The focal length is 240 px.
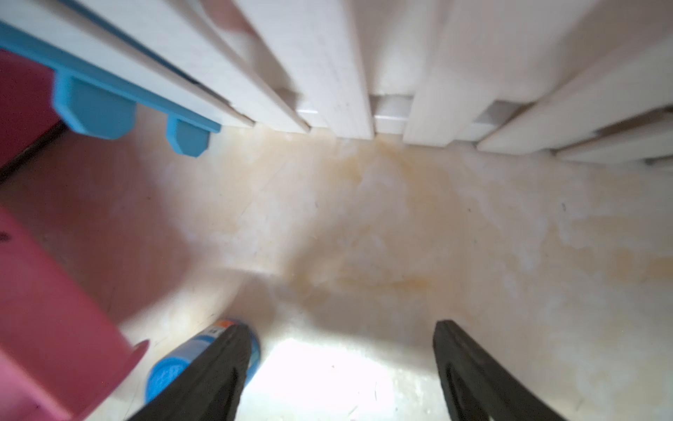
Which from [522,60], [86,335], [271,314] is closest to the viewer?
[522,60]

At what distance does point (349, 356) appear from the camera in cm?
11.4

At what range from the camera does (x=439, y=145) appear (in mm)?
103

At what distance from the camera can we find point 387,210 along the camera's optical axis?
112 millimetres

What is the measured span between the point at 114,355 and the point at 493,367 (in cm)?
13.0

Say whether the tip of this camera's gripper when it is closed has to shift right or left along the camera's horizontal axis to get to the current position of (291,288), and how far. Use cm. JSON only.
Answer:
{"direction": "left", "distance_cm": 2.5}

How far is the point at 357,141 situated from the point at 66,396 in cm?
13.2

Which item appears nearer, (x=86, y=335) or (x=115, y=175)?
(x=86, y=335)

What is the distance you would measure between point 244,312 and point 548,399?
0.467 feet

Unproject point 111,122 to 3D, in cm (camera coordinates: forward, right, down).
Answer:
(8.5, -8.2, -2.8)

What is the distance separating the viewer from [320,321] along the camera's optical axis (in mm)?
117

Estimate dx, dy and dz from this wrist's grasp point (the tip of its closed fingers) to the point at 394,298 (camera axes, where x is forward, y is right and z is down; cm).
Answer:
(1.6, 2.6, -1.0)

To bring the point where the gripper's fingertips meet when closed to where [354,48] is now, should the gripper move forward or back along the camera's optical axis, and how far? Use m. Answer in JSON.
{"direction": "back", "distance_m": 0.046}

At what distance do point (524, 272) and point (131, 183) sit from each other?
0.682 ft

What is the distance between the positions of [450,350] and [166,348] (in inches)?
5.81

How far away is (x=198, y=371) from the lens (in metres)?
0.068

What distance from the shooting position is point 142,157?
0.136m

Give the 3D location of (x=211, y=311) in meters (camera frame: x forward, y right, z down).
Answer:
(0.128, -0.069, 0.053)

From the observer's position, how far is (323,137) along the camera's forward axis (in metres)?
0.118

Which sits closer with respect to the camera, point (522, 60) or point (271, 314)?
point (522, 60)

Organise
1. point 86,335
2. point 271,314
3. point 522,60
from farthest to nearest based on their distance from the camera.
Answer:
1. point 271,314
2. point 86,335
3. point 522,60

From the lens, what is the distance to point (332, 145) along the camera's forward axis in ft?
0.384

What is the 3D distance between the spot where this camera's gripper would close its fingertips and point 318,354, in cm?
3.0

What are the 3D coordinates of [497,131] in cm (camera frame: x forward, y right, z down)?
(8.4, 5.7, -2.5)

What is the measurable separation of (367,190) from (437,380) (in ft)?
0.284

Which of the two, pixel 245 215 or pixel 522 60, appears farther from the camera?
pixel 245 215

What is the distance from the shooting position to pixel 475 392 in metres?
0.071
